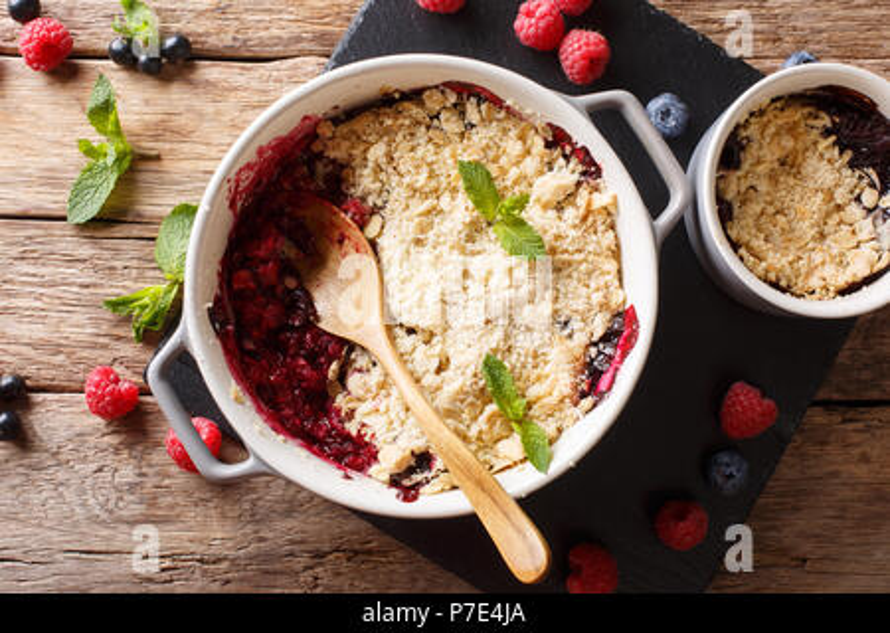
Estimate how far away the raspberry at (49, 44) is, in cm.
72.0
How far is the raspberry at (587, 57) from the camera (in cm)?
68.5
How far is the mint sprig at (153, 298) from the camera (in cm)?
71.2
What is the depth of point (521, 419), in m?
0.642
